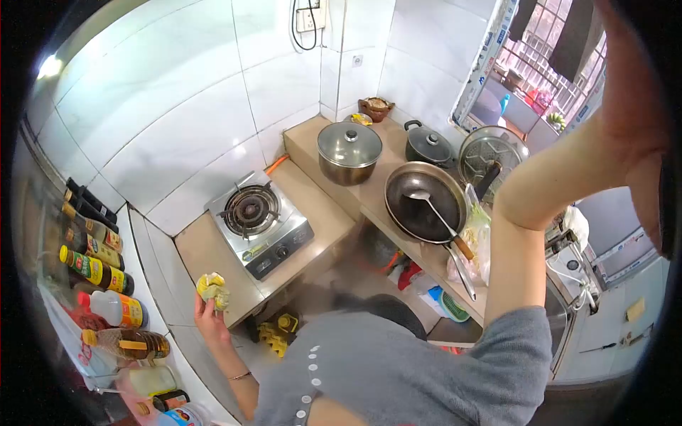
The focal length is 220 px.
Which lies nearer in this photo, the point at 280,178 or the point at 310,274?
the point at 280,178

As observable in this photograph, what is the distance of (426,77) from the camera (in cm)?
74.6

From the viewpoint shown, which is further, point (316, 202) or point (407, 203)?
point (316, 202)

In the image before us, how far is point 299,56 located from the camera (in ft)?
2.214

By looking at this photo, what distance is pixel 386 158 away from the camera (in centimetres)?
91.3

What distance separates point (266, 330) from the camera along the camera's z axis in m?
0.953

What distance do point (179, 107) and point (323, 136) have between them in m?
0.548

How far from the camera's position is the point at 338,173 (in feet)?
2.529

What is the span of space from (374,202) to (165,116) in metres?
0.810

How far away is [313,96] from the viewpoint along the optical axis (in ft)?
2.906

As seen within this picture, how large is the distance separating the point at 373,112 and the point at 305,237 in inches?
25.53

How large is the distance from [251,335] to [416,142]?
1.096 m

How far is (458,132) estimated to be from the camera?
80.2 cm

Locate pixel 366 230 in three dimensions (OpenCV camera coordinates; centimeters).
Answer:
(11.4, 13.2, 108.7)

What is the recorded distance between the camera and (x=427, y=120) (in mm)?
903

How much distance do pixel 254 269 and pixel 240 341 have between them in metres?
0.332

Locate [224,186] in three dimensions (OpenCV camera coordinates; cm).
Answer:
(-53.7, -8.3, 87.6)

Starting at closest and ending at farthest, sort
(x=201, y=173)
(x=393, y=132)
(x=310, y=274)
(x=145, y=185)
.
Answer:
(x=145, y=185) < (x=201, y=173) < (x=393, y=132) < (x=310, y=274)

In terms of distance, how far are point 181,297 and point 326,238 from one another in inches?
23.53

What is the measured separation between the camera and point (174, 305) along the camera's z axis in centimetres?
44.7

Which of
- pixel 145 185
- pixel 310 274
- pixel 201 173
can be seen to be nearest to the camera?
pixel 145 185

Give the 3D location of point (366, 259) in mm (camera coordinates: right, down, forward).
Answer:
(130, 320, 1236)
